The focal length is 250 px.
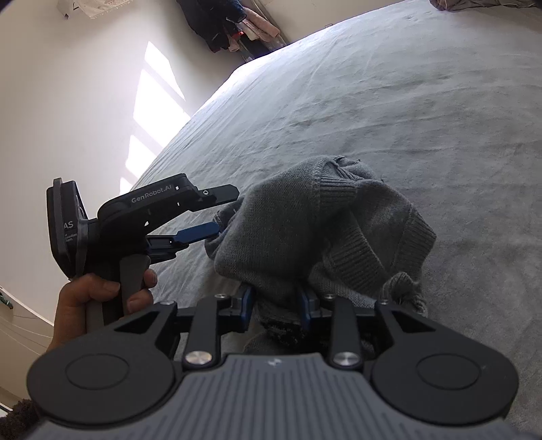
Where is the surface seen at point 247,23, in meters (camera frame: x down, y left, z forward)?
(-1.899, 0.244, 1.806)

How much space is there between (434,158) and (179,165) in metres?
0.75

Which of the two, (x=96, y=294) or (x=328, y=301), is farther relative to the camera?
(x=96, y=294)

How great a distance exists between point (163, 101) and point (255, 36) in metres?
1.09

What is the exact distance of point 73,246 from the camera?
0.499 ft

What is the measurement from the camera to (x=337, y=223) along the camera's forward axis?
0.367 ft

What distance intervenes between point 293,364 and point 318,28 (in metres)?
2.63

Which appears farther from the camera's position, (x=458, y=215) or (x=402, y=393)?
(x=458, y=215)

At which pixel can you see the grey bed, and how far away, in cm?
(423, 101), 25.9 cm

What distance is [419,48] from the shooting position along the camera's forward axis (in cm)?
35.0

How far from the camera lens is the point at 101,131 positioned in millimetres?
1382

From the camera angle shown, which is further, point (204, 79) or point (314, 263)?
point (204, 79)

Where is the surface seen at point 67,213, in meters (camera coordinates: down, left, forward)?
(-0.009, 0.171, 0.158)

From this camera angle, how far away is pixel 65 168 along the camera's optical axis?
1203 millimetres

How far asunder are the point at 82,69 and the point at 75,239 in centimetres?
198.9

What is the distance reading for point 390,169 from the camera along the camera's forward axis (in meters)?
0.23

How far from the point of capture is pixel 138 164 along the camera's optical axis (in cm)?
161.9

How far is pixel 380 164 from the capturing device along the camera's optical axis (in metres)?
0.25

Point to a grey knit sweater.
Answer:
(325, 230)
